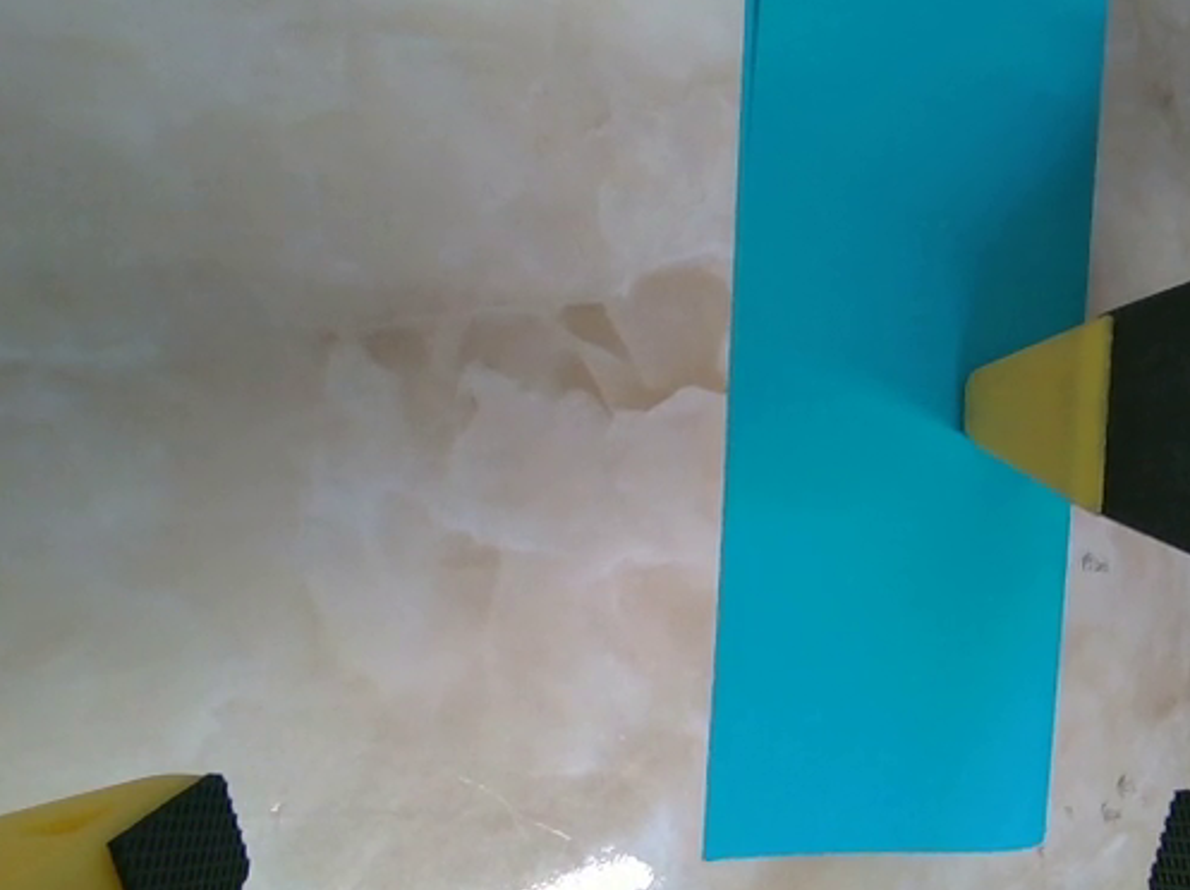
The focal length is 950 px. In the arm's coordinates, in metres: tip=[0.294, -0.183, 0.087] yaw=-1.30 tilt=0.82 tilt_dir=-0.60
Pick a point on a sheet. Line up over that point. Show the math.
Sheet: pixel (899, 383)
Spot straight below the gripper: (407, 712)
Error right in the picture ≈ 0.105 m
Error up in the picture ≈ 0.061 m
Picture right, in the arm's axes = (cos(yaw), sin(yaw)) = (cos(-1.30), sin(-1.30)) = (0.267, -0.964)
Picture up, in the arm's axes = (-sin(yaw), cos(yaw)) = (0.964, 0.267)
Move = error right · picture right + error up · picture up = 0.105 · (0.267, -0.964) + 0.061 · (0.964, 0.267) = (0.087, -0.085) m
New position = tip + move = (0.294, -0.183) + (0.087, -0.085) = (0.381, -0.268) m
Distance to move = √(0.087² + (-0.085)²) = 0.122 m
Lined up before the move (within 0.02 m)? 0.122 ≥ 0.02, so no
